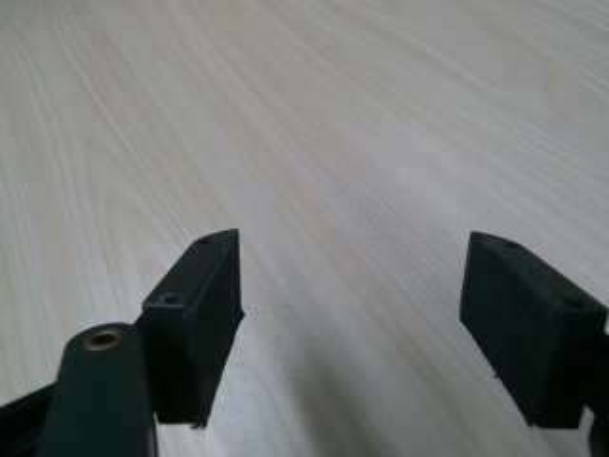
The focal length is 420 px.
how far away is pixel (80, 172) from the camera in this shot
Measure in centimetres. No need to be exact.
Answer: 19 cm.
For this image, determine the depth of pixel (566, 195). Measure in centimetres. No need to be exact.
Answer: 14 cm.
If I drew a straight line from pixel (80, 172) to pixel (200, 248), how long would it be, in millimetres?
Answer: 131 mm.
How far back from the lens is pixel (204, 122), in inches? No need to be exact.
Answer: 8 in.
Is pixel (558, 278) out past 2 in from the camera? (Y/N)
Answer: Y.
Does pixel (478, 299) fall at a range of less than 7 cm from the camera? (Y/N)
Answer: N.
